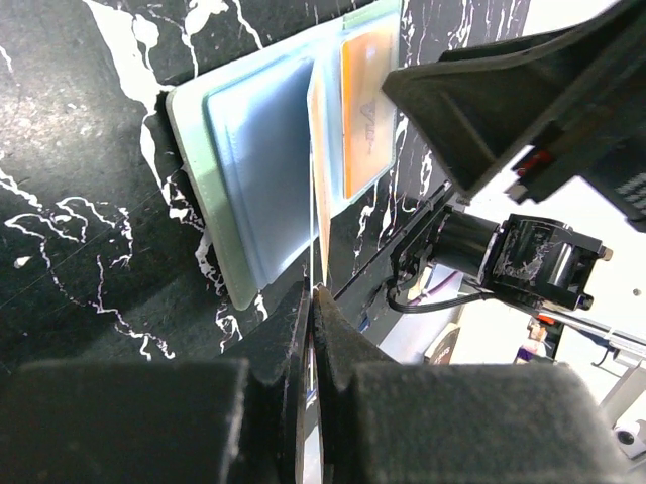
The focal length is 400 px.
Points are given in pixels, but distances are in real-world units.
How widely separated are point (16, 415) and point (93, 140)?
0.099m

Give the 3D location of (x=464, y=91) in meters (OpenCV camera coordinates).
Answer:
(0.069, -0.071, 0.181)

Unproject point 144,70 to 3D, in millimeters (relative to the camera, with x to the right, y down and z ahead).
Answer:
(-51, -52, 117)

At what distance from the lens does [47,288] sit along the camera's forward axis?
0.115 m

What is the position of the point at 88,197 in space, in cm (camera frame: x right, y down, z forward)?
(-6.7, -1.4, 11.6)

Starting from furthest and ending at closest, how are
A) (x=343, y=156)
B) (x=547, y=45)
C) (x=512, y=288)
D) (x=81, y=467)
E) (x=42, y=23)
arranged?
(x=512, y=288) > (x=343, y=156) > (x=547, y=45) > (x=42, y=23) > (x=81, y=467)

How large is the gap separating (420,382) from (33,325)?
0.124 metres

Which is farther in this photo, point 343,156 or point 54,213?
point 343,156

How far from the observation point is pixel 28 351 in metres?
0.116

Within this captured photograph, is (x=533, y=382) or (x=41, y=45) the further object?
(x=41, y=45)

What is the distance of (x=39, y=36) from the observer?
9.4 cm

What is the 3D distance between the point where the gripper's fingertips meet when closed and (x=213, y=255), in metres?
0.048

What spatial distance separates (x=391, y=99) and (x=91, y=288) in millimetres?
168

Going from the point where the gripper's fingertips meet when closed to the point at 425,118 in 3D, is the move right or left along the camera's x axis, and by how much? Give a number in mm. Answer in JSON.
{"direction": "right", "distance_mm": 58}

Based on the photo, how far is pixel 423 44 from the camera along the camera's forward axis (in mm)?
268

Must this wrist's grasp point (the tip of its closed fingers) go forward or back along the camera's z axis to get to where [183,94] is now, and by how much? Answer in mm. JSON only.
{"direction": "back", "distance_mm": 22}

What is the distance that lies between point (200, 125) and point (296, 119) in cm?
5.1

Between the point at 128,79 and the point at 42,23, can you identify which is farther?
the point at 128,79

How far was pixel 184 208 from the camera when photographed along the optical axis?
0.147 metres

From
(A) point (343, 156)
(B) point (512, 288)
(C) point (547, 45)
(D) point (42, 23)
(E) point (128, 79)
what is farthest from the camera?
(B) point (512, 288)

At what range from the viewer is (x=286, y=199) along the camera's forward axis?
0.186 m

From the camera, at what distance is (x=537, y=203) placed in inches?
7.24

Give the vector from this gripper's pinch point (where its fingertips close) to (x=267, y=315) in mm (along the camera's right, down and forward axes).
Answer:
(-25, 20, 71)

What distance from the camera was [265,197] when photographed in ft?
0.569

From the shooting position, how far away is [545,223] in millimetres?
359

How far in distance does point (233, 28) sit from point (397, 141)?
0.564 feet

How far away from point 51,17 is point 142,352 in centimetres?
11.4
